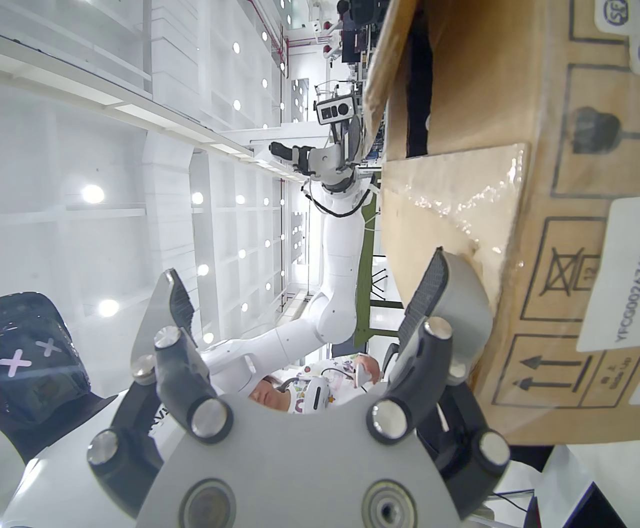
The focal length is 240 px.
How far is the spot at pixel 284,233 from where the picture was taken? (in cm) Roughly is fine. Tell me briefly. Close to 720 cm.
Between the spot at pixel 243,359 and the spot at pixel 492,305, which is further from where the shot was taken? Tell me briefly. Probably the spot at pixel 243,359.
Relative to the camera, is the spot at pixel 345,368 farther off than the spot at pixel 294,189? Nope
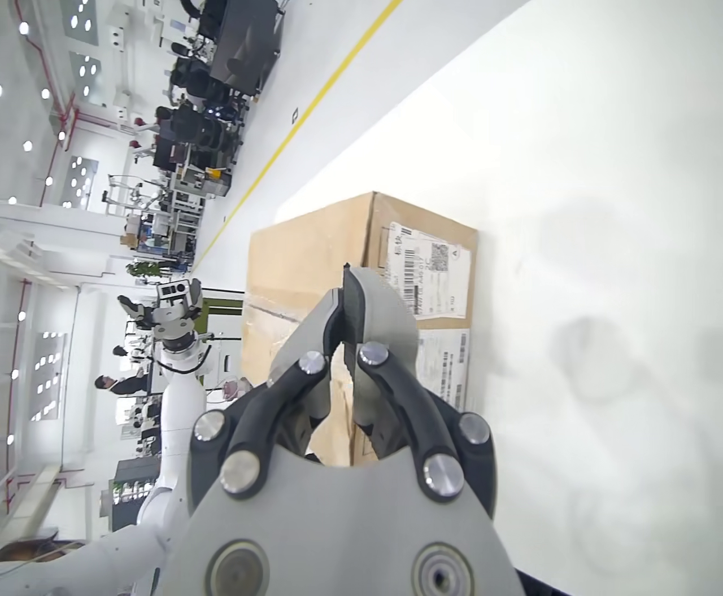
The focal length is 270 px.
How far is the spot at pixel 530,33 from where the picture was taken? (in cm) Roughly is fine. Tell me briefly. Close to 27 cm.
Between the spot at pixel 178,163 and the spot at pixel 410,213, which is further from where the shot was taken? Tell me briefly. Probably the spot at pixel 178,163.
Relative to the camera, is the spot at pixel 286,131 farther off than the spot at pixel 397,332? Yep
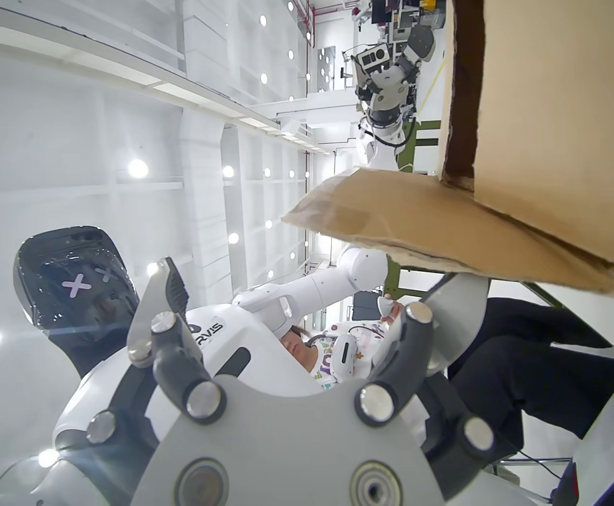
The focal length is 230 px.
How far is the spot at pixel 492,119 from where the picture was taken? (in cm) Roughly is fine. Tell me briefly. Close to 12 cm.
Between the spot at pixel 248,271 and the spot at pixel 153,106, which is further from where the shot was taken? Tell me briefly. Probably the spot at pixel 248,271.
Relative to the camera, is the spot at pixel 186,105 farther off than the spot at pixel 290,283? Yep
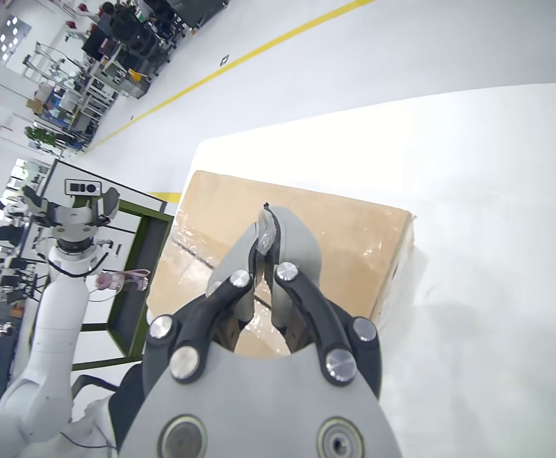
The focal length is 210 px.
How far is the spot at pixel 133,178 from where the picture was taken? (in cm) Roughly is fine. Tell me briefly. Close to 262 cm.
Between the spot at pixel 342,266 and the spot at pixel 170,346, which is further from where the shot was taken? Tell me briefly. Probably the spot at pixel 342,266.
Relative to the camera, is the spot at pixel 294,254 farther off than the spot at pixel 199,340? Yep
